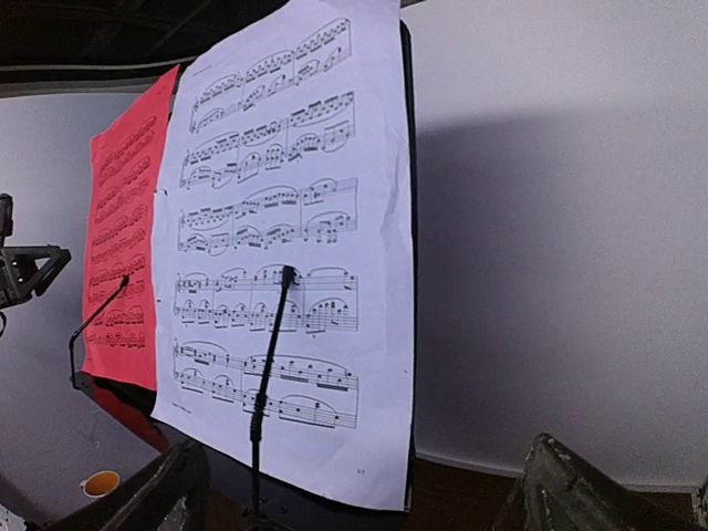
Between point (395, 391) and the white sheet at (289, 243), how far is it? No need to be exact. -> Roughly 9 centimeters.
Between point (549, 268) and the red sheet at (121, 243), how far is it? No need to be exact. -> Roughly 61 centimeters.
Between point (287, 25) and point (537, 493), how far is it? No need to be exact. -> Roughly 27 centimeters.
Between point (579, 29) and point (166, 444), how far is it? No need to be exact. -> Roughly 75 centimeters.
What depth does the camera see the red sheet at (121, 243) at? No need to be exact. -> Its depth is about 32 centimeters.
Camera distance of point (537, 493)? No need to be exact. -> Point (537, 493) sits about 8 centimeters away.
